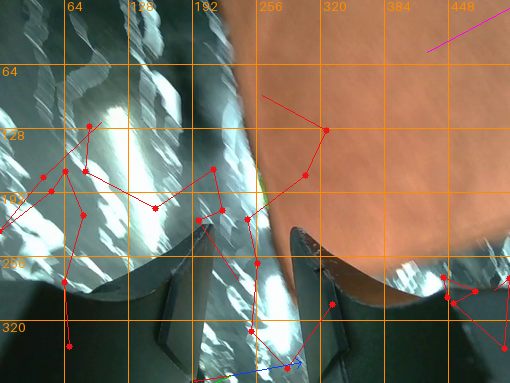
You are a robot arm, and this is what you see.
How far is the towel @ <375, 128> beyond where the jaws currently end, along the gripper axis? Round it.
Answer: 4 in
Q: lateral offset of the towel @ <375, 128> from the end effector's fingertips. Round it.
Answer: 4 in to the right
